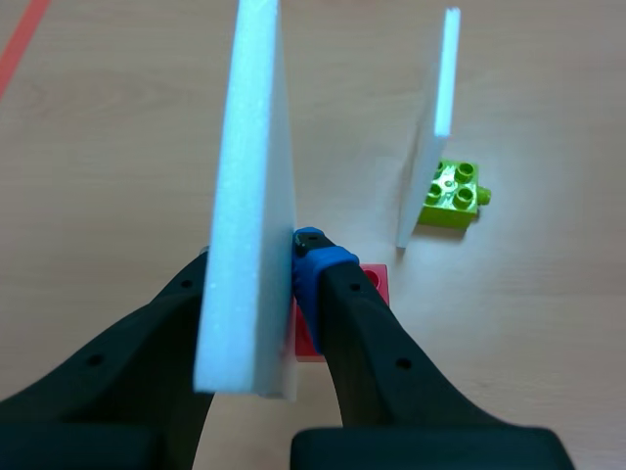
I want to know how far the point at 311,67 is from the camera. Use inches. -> 11.5 in
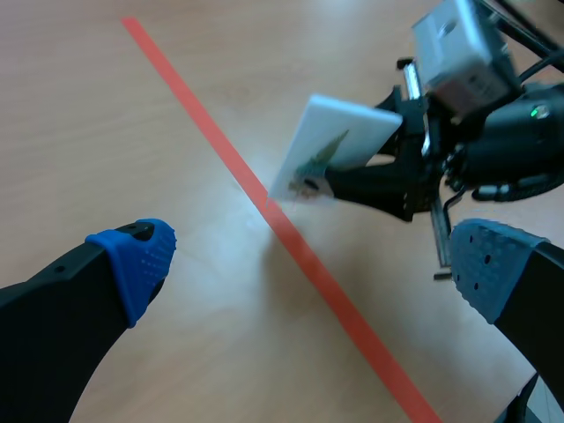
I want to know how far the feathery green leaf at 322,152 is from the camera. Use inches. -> 8.9 in
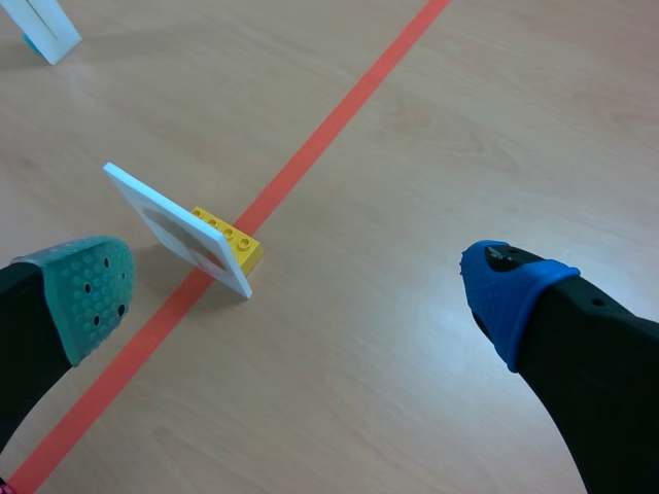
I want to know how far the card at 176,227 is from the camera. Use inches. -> 10.0 in
